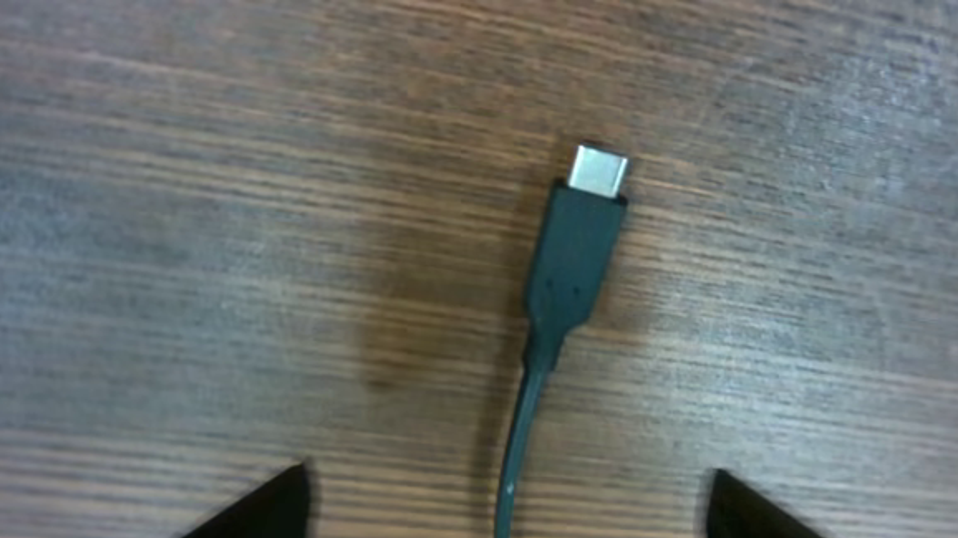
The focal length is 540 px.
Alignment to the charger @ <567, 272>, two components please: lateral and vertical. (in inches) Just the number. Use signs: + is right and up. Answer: (0.4, 1.5)
